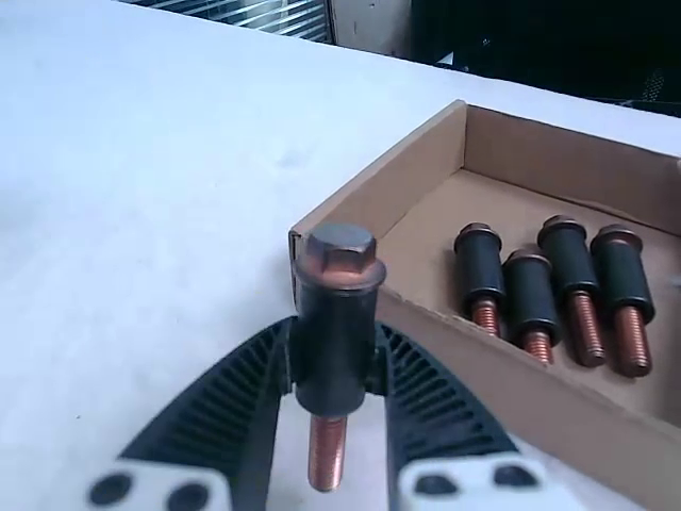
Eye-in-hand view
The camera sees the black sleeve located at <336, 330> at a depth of 0.114 m.
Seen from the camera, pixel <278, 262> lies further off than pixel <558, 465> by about 0.074 m.
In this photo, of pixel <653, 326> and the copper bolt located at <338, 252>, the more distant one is pixel <653, 326>.
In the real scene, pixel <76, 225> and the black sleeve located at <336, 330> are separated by 0.205 m, point to point.
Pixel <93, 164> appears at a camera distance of 0.301 m.
